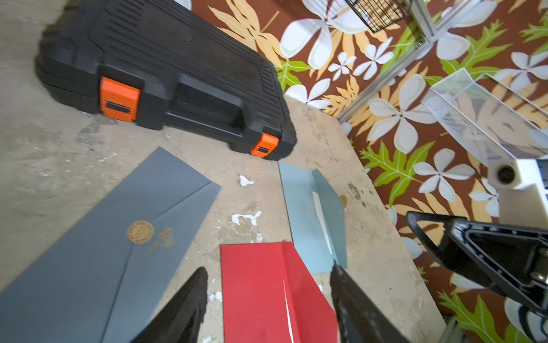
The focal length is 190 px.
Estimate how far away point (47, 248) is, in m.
0.175
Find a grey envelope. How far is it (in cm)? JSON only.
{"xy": [88, 293], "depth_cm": 17.5}
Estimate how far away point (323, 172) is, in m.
0.536
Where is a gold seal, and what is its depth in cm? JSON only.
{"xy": [141, 230], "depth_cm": 22.3}
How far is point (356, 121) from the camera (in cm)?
86.2
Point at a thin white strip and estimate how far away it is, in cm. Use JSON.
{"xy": [314, 194], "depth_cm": 45.5}
